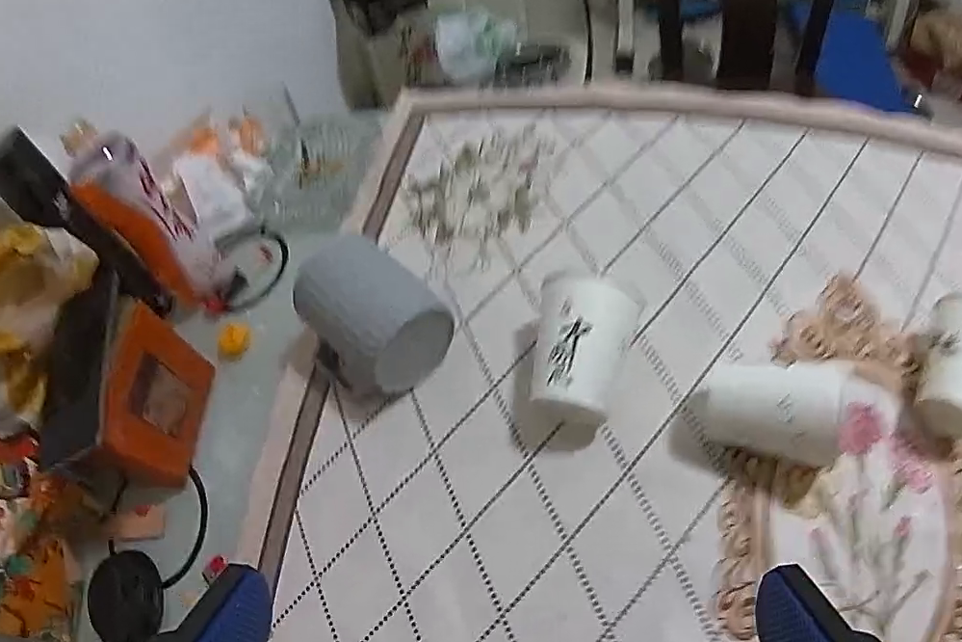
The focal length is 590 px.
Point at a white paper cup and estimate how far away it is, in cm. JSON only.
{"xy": [588, 318], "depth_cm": 37.7}
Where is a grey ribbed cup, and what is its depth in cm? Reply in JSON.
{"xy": [379, 322], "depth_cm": 38.5}
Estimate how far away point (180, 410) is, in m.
0.441
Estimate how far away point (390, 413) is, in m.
0.440
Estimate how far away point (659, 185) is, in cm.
49.8
